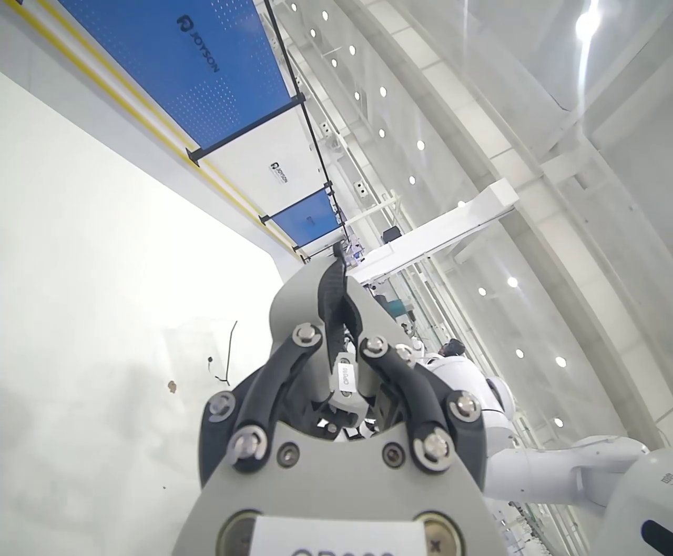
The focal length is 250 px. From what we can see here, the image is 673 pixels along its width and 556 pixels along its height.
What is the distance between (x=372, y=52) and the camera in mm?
4871

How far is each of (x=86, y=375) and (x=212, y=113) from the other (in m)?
2.41

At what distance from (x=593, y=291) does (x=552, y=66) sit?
279.2cm

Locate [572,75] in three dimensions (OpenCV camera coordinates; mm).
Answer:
(2503, -2211, 2429)

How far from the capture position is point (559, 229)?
3.27 m

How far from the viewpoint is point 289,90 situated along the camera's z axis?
2.27m

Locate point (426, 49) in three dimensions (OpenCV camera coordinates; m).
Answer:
(1.372, -3.756, 3.910)

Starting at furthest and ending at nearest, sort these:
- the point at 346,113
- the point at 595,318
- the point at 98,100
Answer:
1. the point at 346,113
2. the point at 595,318
3. the point at 98,100

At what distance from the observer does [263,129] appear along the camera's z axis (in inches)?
95.06

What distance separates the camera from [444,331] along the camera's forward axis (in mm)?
5933

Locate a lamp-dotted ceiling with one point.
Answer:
(472, 132)

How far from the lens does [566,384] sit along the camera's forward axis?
4.10 m

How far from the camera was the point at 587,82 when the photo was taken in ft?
7.64

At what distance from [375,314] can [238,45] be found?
7.442 ft

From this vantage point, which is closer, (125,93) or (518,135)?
(125,93)

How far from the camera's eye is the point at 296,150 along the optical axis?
2.85m

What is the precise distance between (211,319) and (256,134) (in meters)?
2.62

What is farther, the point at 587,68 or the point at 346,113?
the point at 346,113
